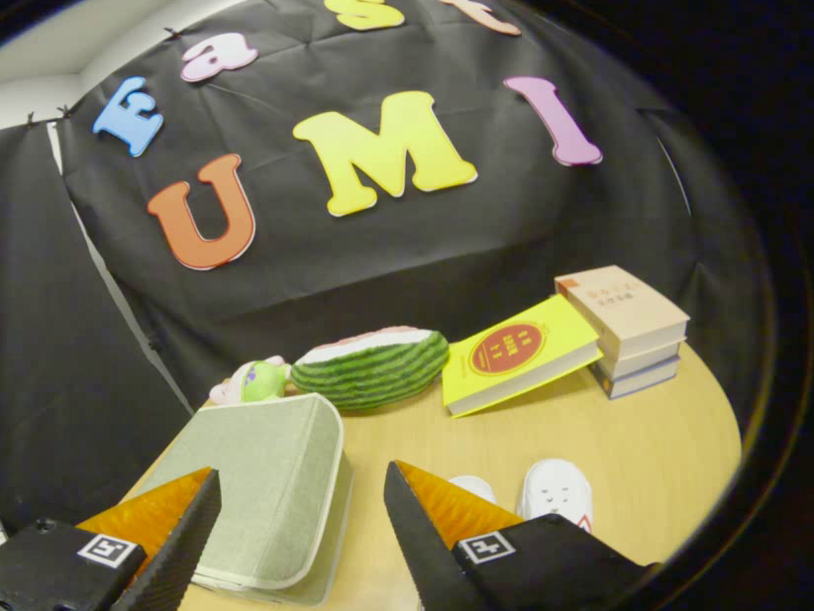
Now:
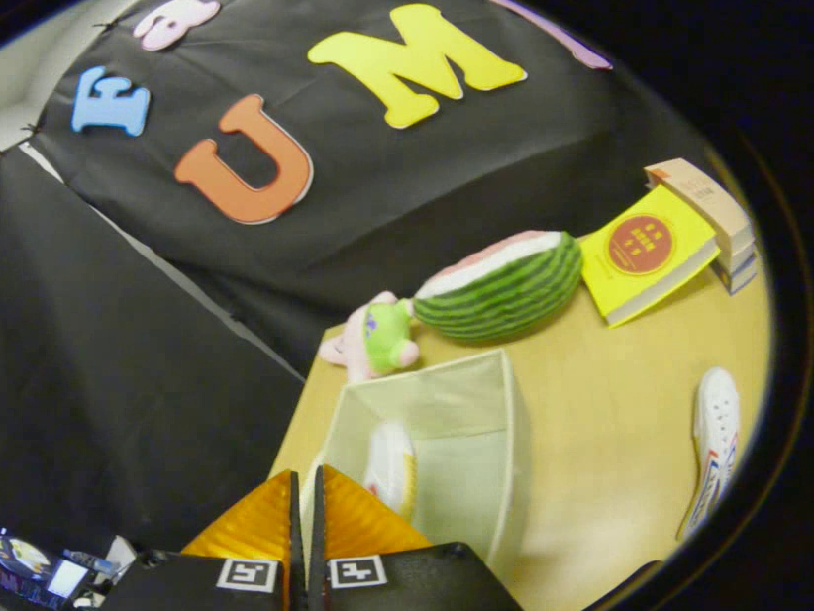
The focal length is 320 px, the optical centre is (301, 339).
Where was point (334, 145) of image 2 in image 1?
[278, 217]
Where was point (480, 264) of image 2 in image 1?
[346, 346]
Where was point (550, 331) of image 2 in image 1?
[399, 412]
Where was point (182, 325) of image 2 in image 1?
[105, 336]
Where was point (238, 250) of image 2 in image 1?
[172, 286]
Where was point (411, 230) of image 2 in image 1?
[315, 306]
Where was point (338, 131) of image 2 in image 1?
[286, 206]
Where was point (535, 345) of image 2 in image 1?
[381, 421]
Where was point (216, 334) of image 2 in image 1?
[130, 353]
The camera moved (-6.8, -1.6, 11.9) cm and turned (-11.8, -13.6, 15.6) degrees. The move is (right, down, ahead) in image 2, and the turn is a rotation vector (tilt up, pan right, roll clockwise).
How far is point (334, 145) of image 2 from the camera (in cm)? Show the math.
Match in image 1: (278, 217)
Lens distortion: too large to triangulate
Estimated depth: about 53.0 cm
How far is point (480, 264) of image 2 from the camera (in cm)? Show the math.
Match in image 1: (346, 346)
Lens distortion: too large to triangulate
Estimated depth: about 38.8 cm
